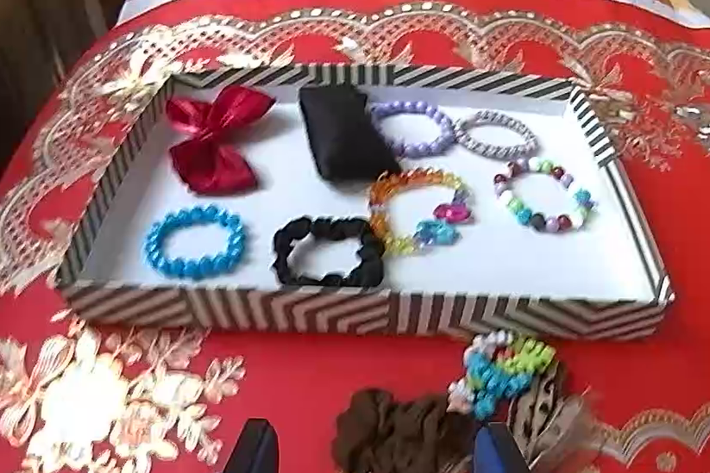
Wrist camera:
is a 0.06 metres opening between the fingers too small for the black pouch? No
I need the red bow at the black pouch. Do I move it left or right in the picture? Right
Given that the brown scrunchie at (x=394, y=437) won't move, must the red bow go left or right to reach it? Right
